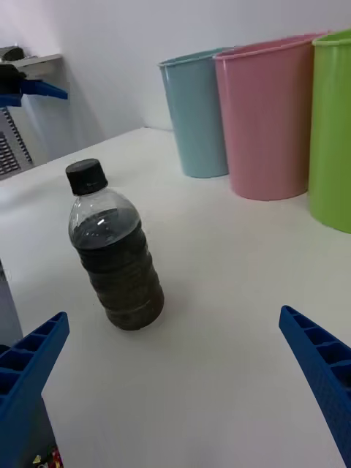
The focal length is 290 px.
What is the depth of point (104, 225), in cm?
24.8
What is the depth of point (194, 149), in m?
0.57
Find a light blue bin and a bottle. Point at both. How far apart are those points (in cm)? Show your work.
Light blue bin: pixel (191, 93), depth ~ 50.6 cm
Bottle: pixel (110, 238), depth ~ 24.9 cm
Gap across the image ~ 27.0 cm
Depth gap = 50.6 - 24.9 = 25.7 cm
Straight-line distance = sqrt(gap across the image**2 + depth gap**2) = sqrt(27.0**2 + 25.7**2) = 37.3 cm
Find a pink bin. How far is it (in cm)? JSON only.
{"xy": [266, 103], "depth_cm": 39.4}
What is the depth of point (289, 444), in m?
0.20
